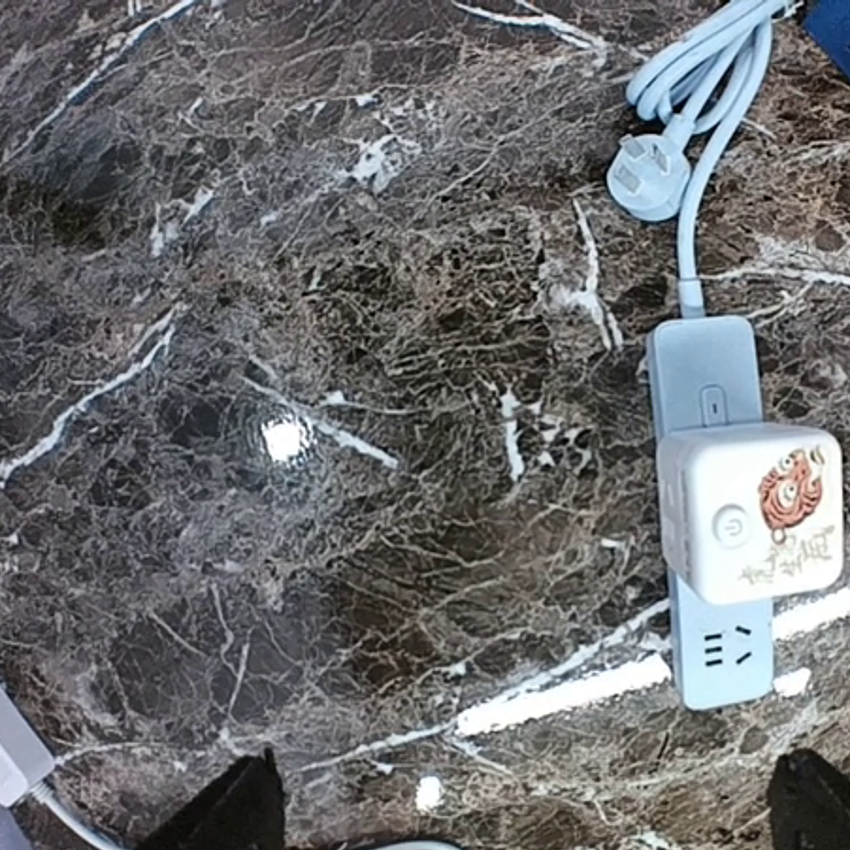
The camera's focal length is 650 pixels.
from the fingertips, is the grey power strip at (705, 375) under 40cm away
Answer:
yes
